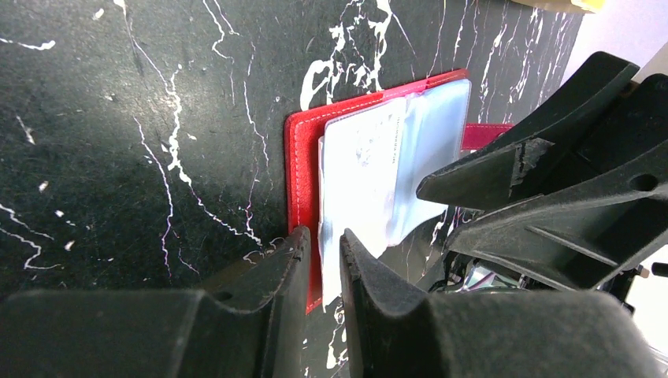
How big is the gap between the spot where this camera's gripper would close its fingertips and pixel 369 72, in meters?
0.074

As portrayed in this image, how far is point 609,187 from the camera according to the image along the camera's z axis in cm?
14.3

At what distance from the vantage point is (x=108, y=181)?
86 millimetres

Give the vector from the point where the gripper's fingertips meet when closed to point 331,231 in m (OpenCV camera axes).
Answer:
(0.004, 0.001, 0.009)

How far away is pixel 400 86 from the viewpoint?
172mm

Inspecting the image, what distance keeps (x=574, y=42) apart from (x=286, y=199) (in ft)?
1.824

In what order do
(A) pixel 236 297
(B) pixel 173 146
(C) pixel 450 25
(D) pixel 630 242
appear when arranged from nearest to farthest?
(A) pixel 236 297 → (B) pixel 173 146 → (D) pixel 630 242 → (C) pixel 450 25

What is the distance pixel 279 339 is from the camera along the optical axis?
2.89 inches

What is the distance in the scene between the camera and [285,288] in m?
0.083

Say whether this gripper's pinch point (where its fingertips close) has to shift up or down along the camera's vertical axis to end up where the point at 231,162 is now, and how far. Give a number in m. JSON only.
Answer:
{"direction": "up", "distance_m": 0.027}

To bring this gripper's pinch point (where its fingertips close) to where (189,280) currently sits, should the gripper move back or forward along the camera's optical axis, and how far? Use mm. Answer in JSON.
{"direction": "back", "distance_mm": 33}

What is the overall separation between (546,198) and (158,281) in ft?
0.524

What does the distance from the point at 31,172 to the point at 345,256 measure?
8.5 centimetres

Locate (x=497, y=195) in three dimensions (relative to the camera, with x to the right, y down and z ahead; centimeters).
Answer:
(10.1, 0.2, 20.1)

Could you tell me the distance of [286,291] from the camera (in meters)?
0.083

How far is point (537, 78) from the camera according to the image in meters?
0.393

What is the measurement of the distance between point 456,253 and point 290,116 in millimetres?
308

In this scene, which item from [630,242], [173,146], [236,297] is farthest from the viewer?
[630,242]

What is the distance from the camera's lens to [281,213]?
0.457 ft

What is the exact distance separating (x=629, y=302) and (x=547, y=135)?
26.8 centimetres

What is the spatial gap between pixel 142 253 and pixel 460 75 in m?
0.209

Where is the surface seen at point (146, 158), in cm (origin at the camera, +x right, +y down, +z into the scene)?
(-4.9, -0.9, 9.1)

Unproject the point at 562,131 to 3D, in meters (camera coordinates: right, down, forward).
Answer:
(0.126, -0.033, 0.181)

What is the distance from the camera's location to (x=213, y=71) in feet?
0.316

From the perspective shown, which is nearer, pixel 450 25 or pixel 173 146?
pixel 173 146

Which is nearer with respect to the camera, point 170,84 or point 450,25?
point 170,84
